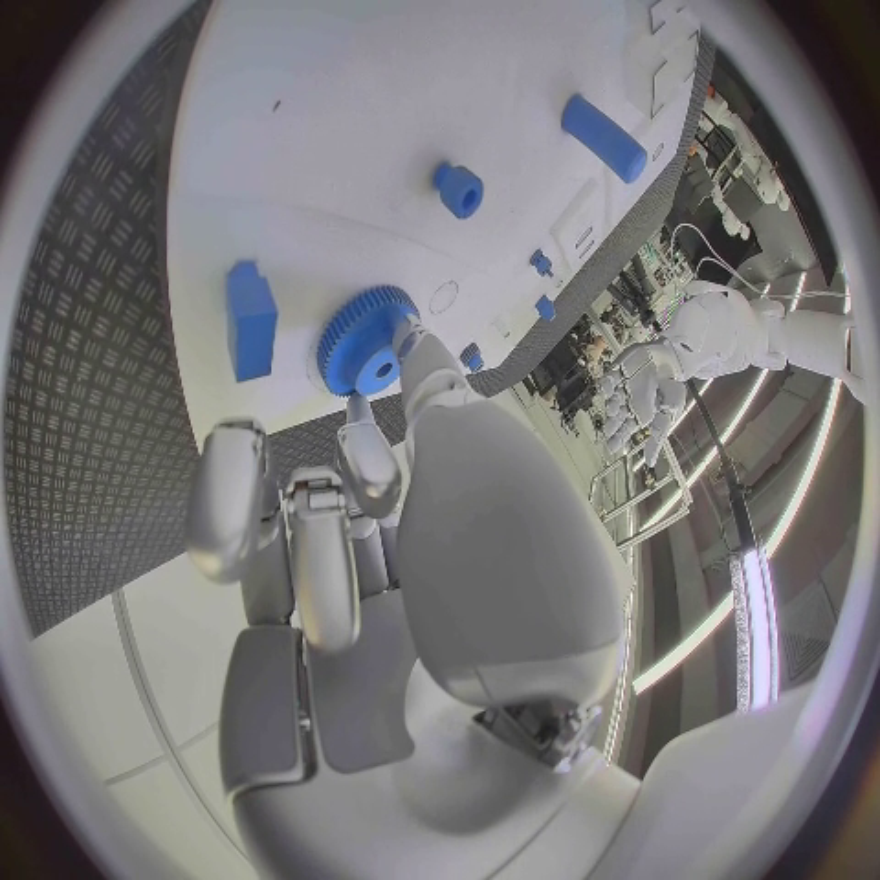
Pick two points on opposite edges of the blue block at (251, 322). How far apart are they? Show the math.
Physical span ≈ 3.1 cm
Endpoints: (251, 261), (251, 378)
Span in the image = 378 - 261 = 117 px
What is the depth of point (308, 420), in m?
0.161
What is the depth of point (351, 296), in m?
0.105
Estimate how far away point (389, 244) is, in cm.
9.4
